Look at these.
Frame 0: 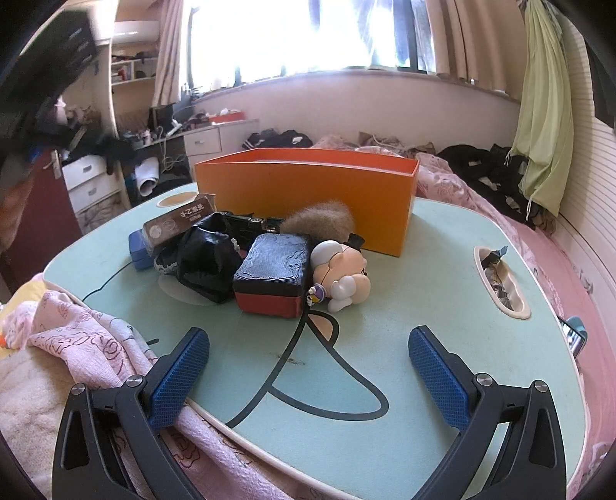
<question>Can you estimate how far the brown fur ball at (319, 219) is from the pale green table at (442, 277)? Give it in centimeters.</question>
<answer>~10.4 cm</answer>
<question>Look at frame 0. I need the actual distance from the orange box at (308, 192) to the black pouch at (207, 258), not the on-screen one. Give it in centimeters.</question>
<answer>~9.2 cm</answer>
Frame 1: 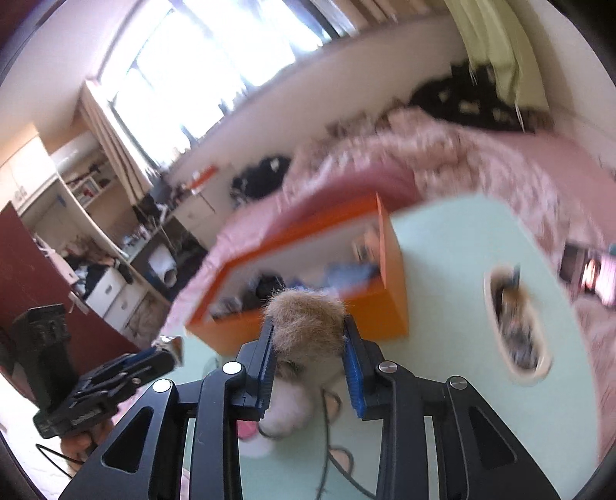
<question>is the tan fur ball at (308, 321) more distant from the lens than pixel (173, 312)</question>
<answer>no</answer>
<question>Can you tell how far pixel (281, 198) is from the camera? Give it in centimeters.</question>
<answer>~102.0 cm</answer>
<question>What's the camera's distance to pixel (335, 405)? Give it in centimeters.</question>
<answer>~16.2 cm</answer>
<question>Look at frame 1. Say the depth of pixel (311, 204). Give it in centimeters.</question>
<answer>~38.0 cm</answer>
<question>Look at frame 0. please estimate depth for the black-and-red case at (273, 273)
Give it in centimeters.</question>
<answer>~12.0 cm</answer>
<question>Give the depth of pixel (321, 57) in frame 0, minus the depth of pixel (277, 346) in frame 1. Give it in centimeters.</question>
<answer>105.9 cm</answer>
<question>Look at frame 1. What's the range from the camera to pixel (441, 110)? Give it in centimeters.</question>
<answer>~79.7 cm</answer>
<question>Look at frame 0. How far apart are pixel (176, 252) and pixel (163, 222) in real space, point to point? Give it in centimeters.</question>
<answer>~2.4 cm</answer>
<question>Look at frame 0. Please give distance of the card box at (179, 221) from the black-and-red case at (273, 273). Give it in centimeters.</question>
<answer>~8.7 cm</answer>
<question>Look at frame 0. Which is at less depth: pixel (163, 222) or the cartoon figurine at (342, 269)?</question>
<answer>the cartoon figurine at (342, 269)</answer>
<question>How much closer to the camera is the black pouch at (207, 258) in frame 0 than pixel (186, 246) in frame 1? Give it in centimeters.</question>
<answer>164.7 cm</answer>
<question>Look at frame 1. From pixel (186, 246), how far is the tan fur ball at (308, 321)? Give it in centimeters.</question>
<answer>~197.4 cm</answer>
